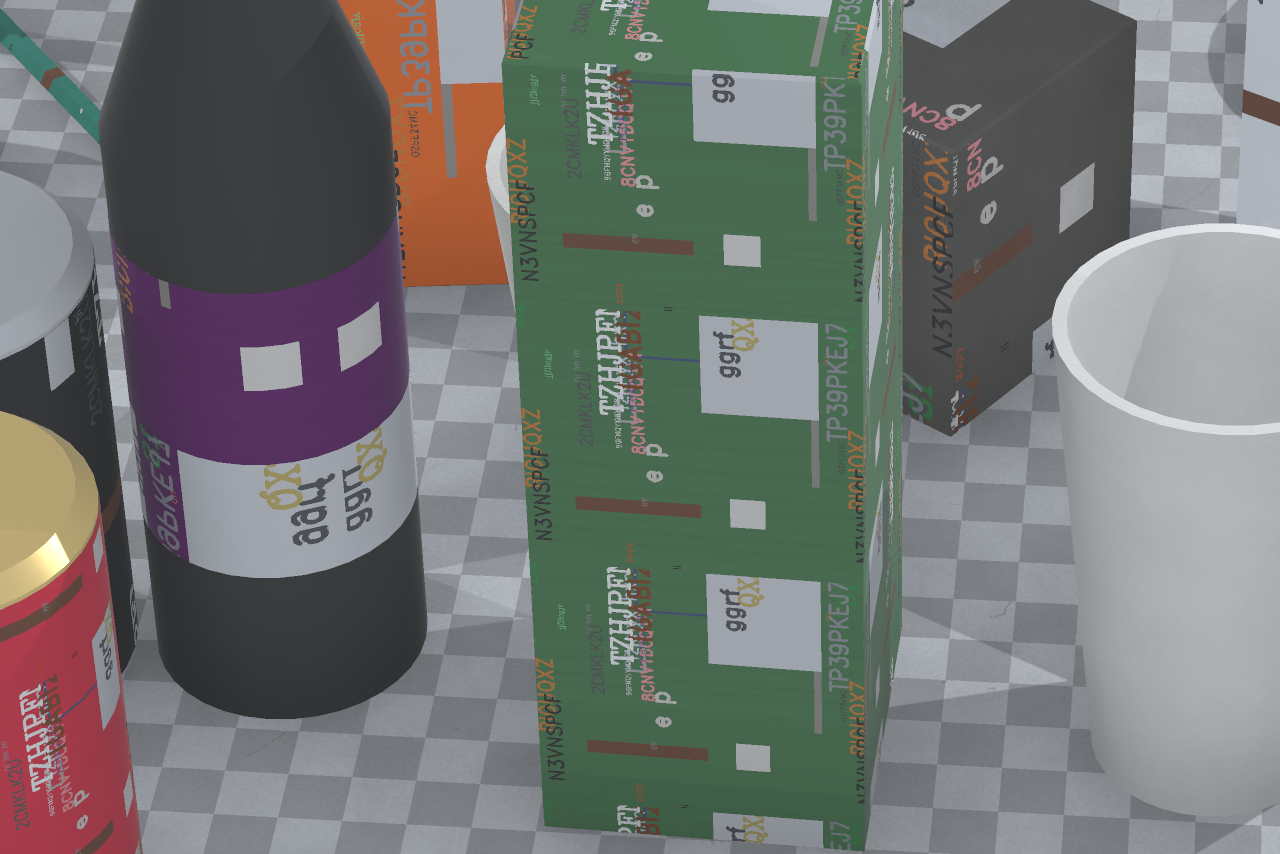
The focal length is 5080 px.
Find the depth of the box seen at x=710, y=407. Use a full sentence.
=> The distance between the camera and the box seen at x=710, y=407 comes out to 99.8 centimetres.
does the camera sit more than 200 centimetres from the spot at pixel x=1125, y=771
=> no
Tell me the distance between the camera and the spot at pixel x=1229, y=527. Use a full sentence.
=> The scene depth at the spot at pixel x=1229, y=527 is 101.2 centimetres.
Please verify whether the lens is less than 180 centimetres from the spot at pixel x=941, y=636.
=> yes
